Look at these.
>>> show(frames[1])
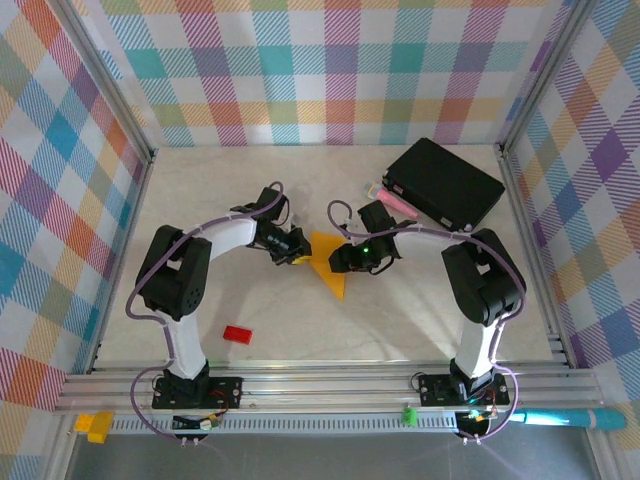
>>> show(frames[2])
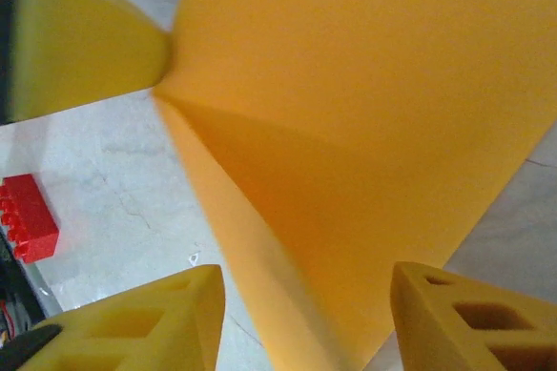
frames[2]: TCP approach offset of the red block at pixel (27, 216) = 16 centimeters
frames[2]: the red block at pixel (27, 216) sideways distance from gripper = left: 21 centimeters
